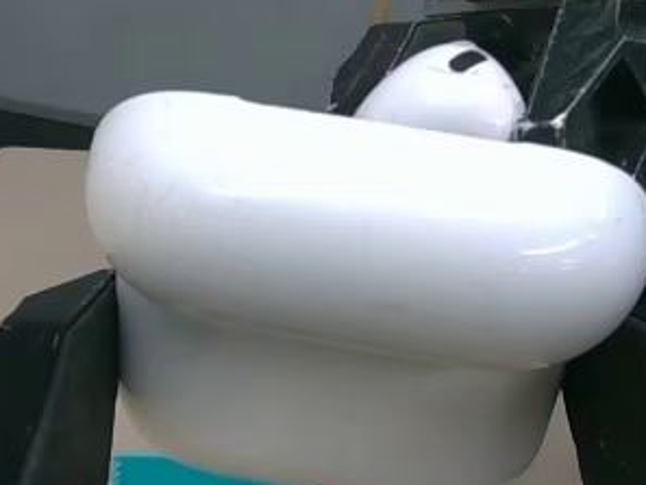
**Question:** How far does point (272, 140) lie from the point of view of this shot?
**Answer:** about 79 mm

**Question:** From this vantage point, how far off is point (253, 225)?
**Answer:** about 76 mm

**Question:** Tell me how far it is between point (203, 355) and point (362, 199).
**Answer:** about 27 mm

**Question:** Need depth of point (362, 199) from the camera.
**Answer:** about 76 mm

